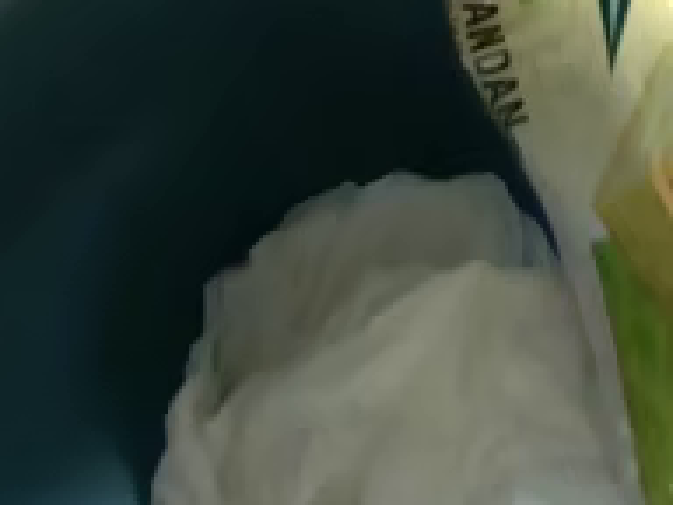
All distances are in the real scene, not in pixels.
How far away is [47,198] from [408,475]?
0.042 metres

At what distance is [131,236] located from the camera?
0.116 m

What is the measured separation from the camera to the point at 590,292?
107 millimetres

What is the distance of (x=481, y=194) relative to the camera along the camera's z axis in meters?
0.111

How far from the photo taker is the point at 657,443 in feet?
0.351

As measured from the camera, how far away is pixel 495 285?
106mm

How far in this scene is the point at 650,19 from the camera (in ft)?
0.334

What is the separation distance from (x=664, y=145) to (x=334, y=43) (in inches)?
1.36

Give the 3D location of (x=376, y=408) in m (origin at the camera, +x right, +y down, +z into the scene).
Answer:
(0.004, 0.014, 0.105)

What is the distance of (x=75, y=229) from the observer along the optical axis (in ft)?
0.364

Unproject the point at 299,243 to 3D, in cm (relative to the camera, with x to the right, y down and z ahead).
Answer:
(-0.3, -0.1, 11.2)

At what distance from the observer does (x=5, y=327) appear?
10.9cm

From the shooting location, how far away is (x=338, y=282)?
0.110 m

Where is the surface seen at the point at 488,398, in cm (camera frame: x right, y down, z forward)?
(1.4, 1.3, 10.6)
